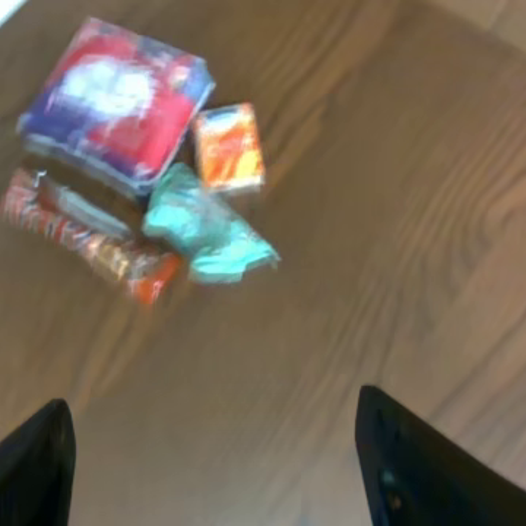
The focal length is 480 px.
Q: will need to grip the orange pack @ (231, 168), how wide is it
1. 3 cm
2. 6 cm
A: 2
